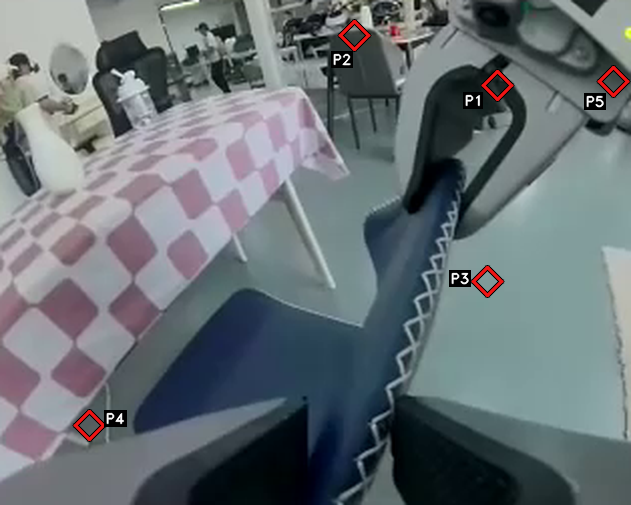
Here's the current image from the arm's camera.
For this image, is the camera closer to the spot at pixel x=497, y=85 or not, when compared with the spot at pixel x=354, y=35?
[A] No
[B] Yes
[B]
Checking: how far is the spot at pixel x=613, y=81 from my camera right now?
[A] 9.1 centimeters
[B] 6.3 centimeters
[A]
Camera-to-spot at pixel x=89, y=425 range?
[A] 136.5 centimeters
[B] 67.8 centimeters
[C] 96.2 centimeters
[C]
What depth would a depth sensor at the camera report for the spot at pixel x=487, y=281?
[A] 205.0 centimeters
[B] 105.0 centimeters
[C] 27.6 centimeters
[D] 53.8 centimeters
[B]
